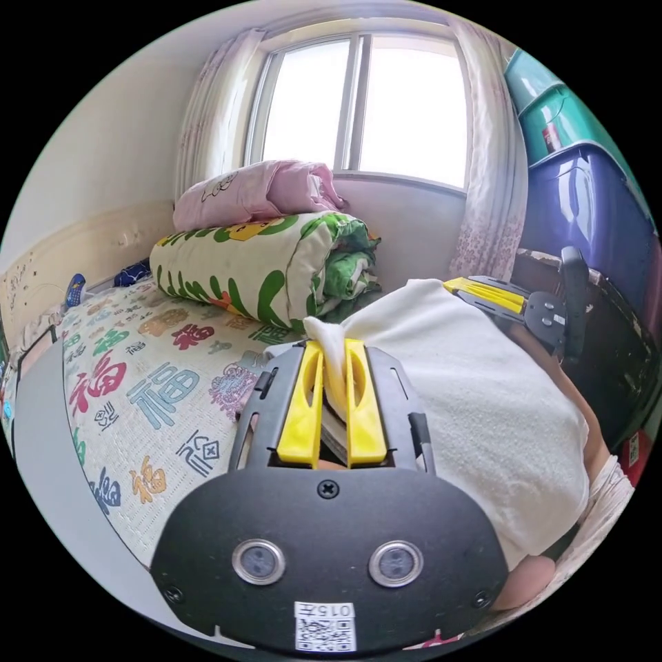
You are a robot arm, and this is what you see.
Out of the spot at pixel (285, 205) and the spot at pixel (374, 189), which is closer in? The spot at pixel (285, 205)
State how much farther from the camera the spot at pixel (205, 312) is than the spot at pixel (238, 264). 17.0 centimeters
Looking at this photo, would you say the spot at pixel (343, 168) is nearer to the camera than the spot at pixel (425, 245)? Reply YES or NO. NO
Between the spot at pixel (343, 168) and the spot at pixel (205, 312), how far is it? 125.5 centimeters
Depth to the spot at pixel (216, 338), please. 54.4 centimeters
